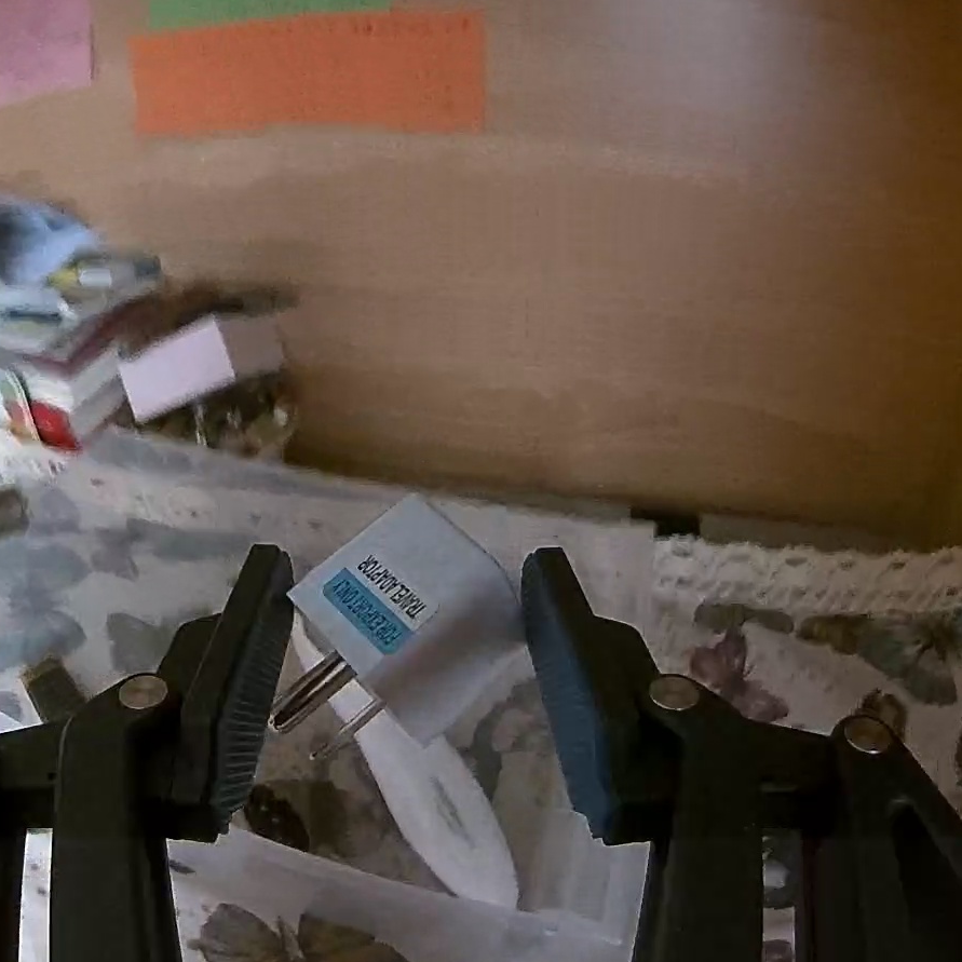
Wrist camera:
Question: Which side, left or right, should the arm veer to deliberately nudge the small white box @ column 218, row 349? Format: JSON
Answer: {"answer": "left"}

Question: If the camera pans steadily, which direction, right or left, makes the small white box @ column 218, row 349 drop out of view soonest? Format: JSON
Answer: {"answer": "right"}

